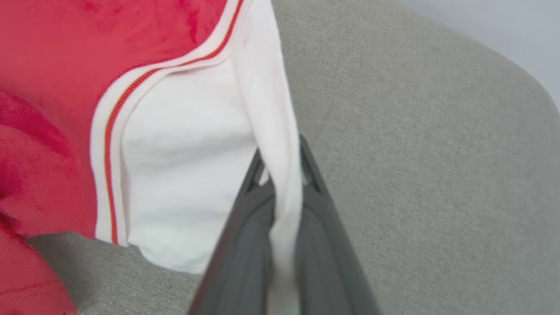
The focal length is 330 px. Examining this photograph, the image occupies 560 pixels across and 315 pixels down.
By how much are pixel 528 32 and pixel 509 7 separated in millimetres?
54

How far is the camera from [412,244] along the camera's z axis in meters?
0.272

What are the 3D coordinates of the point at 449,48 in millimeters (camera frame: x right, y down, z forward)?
(184, -119, 351)

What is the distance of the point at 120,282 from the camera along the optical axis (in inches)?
8.85

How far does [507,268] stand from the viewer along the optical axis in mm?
288

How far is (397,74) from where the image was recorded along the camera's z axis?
315 mm

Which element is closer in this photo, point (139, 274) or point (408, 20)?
point (139, 274)

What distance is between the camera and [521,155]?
12.82 inches

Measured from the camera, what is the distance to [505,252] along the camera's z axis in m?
0.291

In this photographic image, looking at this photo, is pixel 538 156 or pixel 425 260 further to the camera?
pixel 538 156

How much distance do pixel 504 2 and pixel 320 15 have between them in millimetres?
305

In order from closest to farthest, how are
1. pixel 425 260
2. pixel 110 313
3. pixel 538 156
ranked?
pixel 110 313 → pixel 425 260 → pixel 538 156

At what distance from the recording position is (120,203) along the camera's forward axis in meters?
0.156

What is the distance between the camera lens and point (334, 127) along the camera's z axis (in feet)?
0.924

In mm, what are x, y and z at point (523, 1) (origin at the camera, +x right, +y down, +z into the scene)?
(332, -211, 425)

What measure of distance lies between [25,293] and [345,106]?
0.257m

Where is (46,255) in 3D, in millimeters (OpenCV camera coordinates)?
(-153, 64, 220)

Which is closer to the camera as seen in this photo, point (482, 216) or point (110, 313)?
point (110, 313)

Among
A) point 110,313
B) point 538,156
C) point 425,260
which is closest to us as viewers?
point 110,313

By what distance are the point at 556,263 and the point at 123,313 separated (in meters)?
0.364

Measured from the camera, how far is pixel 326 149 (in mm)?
274

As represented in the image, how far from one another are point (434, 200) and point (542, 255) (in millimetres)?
120
